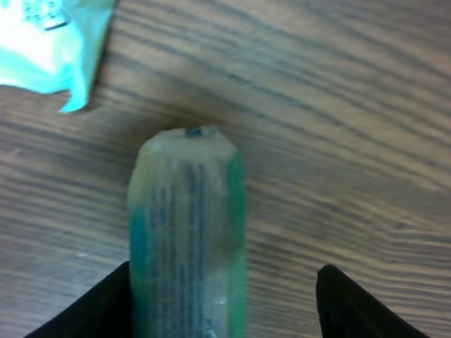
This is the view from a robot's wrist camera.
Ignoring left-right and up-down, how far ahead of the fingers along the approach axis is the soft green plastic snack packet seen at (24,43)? 22 millimeters
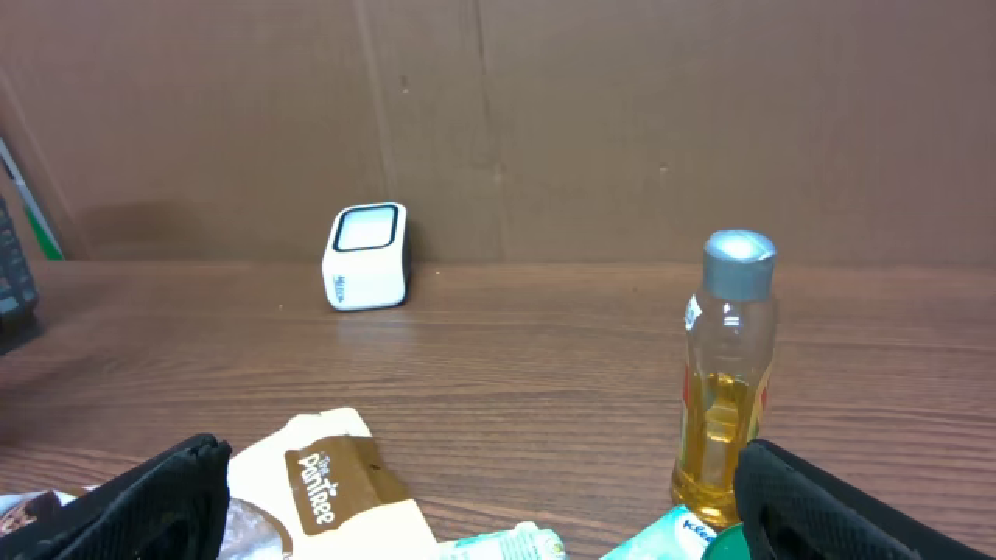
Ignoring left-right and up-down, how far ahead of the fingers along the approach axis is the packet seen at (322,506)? 145 millimeters
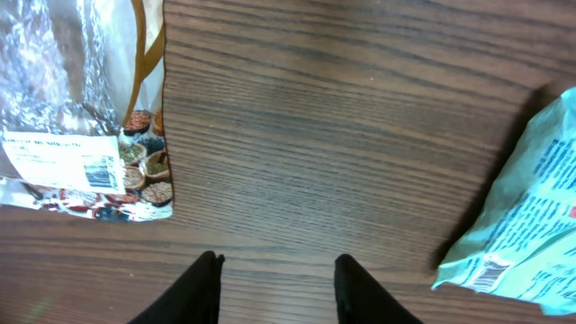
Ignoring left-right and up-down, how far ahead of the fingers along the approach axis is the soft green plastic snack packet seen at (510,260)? 45 millimeters
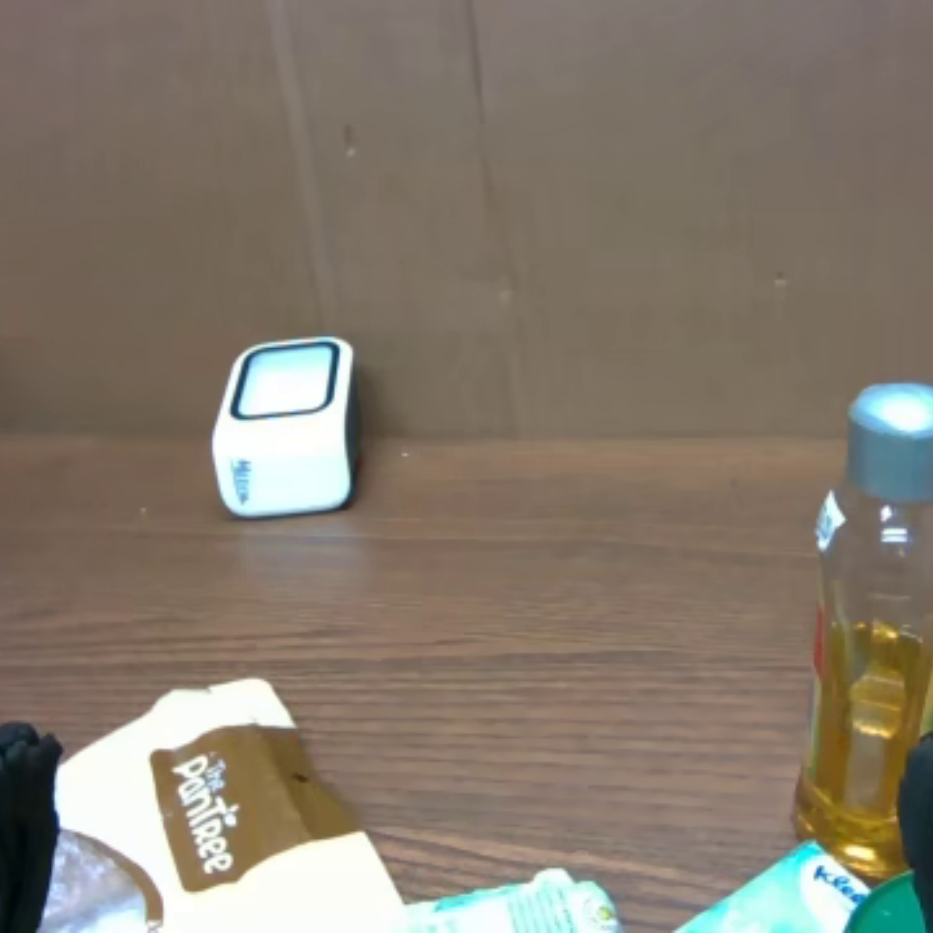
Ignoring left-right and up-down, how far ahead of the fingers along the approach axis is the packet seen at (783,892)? 102 millimeters
